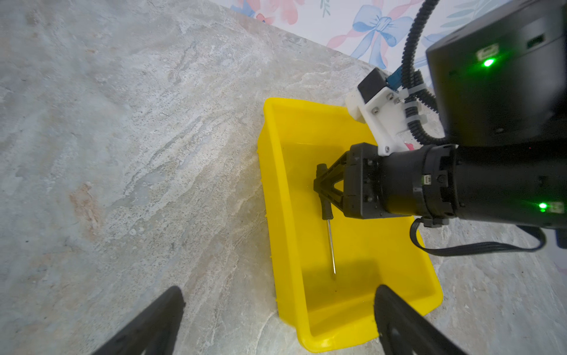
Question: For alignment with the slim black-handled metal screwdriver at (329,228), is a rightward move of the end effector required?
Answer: yes

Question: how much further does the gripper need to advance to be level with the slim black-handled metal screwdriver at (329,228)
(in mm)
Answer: 159 millimeters

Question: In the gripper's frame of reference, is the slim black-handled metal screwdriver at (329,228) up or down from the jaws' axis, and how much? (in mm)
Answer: down by 93 millimeters

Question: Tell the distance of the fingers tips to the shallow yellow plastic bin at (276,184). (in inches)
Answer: 4.8 inches

